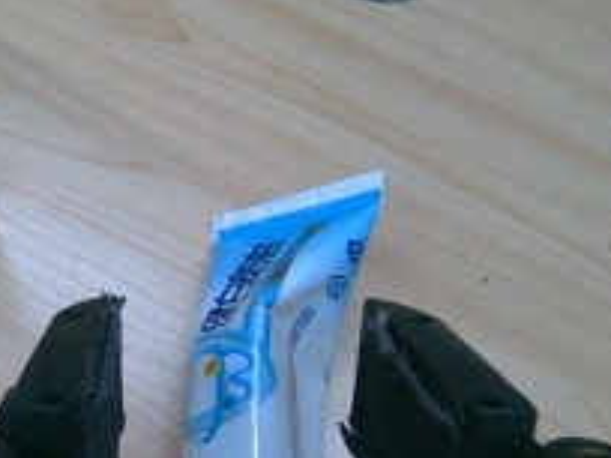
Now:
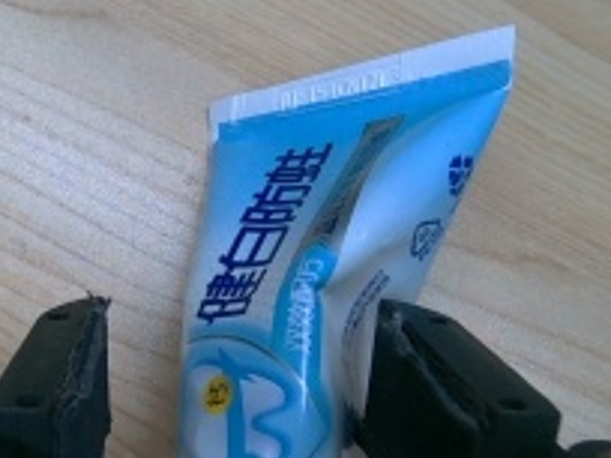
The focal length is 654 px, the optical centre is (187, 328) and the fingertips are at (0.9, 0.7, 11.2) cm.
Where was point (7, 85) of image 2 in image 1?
[85, 207]
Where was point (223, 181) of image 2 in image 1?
[219, 261]
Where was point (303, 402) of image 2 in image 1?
[259, 364]
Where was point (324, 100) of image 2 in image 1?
[280, 214]
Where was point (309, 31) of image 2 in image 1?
[277, 177]
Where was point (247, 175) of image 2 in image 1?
[234, 257]
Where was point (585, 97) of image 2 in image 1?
[461, 218]
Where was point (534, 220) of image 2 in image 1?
[428, 293]
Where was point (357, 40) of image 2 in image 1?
[308, 183]
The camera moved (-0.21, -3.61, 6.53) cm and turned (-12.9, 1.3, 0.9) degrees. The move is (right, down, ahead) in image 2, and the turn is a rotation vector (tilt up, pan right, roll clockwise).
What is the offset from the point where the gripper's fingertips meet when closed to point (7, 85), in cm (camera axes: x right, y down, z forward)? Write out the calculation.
Match in image 1: (85, 207)
Lens distortion: small
Without the rotation = (85, 207) rotated by (12.9, -1.3, -0.9) degrees = (59, 46)
Parallax in x = 59 − 7 = 52 px
Pixels from centre = 59 − 187 = -128 px
Depth = (focal length × move right − pixels from centre × move ahead) ÷ parallax = (654 × (-0.21) − (-128) × 6.53) ÷ 52 = (-137.34 − (-835.84)) ÷ 52 = 698.5 ÷ 52 = 13.4 cm
Right of the camera = (x − centre x) × depth ÷ focal length = (7 − 187) × 13.4 ÷ 654 = -3.7 cm
Down from the camera = (y − centre y) × depth ÷ focal length = (85 − 328) × 13.4 ÷ 654 = -5.0 cm
From the fingertips = (right, down, depth) − fingertips = (-3.7, -5.0, 13.4) − (0.9, 0.7, 11.2) = (-4.6, -5.7, 2.2) cm
Would closing now pinch that exact spot? no
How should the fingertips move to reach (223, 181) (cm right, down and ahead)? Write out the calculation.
Match in image 1: (219, 261)
Lens distortion: small
Without the rotation = (219, 261) rotated by (12.9, -1.3, -0.9) degrees = (203, 106)
Parallax in y = 106 − 181 = -75 px
Pixels from centre = 106 − 328 = -222 px
Depth = (focal length × move down − pixels from centre × move ahead) ÷ parallax = (654 × (-3.61) − (-222) × 6.53) ÷ (-75) = (-2360.94 − (-1449.66)) ÷ (-75) = -911.28 ÷ (-75) = 12.2 cm
Right of the camera = (x − centre x) × depth ÷ focal length = (223 − 187) × 12.2 ÷ 654 = 0.7 cm
Down from the camera = (y − centre y) × depth ÷ focal length = (181 − 328) × 12.2 ÷ 654 = -2.7 cm
From the fingertips = (right, down, depth) − fingertips = (0.7, -2.7, 12.2) − (0.9, 0.7, 11.2) = (-0.2, -3.4, 1.0) cm
Would closing now pinch that exact spot? no
